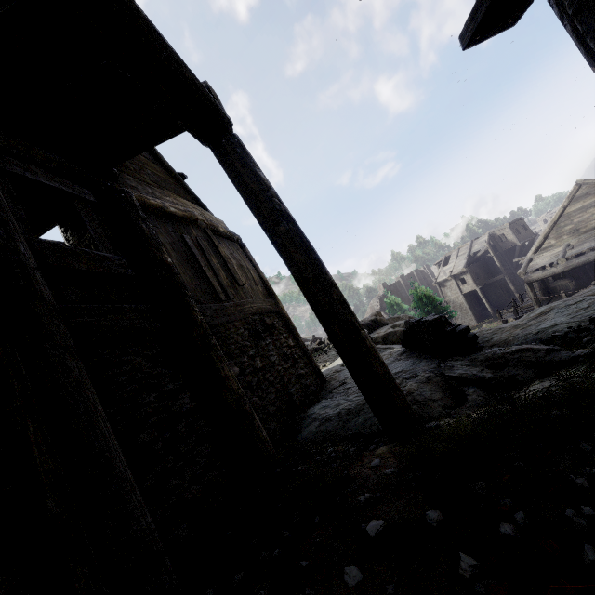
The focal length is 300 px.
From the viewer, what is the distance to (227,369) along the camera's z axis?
425cm

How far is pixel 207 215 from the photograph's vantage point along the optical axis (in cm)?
809

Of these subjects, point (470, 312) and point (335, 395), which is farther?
point (470, 312)

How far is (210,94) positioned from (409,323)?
592 cm

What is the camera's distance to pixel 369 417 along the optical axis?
4555 millimetres

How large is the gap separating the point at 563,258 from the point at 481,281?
23.3 m

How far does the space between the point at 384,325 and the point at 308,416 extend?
13211 millimetres

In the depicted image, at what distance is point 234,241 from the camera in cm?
887

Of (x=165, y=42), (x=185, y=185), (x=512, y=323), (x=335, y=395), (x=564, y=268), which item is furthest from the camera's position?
(x=564, y=268)

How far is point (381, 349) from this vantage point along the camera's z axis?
35.7 feet

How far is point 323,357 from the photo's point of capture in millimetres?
15227

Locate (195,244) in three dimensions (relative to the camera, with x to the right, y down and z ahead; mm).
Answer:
(-2189, -1130, 6398)

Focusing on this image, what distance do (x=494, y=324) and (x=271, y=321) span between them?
35295 mm

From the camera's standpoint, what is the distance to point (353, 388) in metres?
6.83

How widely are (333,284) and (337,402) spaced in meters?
3.07

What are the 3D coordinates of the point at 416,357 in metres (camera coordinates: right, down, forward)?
(2.79, 1.40, 6.96)

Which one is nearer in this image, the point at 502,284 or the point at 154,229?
the point at 154,229

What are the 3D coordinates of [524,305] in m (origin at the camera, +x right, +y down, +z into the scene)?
(16.62, 0.58, 21.75)

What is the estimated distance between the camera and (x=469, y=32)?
2.37 metres

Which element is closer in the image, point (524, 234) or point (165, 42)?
point (165, 42)

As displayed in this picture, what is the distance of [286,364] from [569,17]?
6702 mm

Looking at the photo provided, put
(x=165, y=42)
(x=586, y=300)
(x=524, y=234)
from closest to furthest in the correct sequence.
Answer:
(x=165, y=42) < (x=586, y=300) < (x=524, y=234)

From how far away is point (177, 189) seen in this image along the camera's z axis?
7.30m
